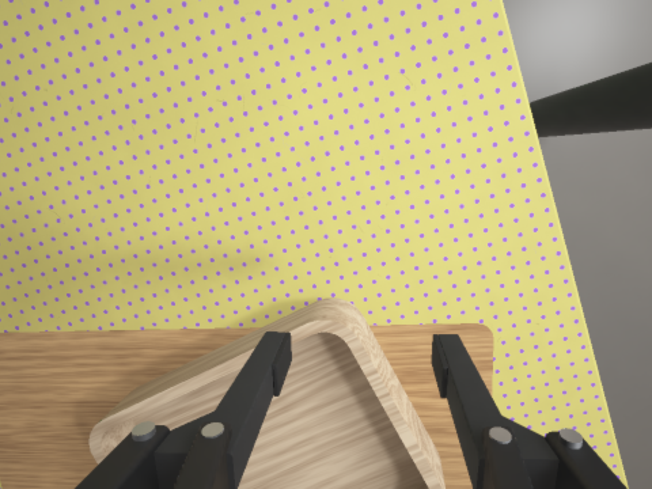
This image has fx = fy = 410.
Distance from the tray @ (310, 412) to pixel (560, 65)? 1.038 meters
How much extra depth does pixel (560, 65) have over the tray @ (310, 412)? My estimate is 0.658 meters.
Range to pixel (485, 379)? The depth is 0.263 meters.
